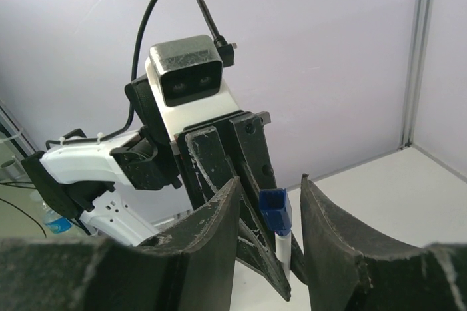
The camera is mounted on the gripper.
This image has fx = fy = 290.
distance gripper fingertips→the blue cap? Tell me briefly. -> 0.015 metres in a straight line.
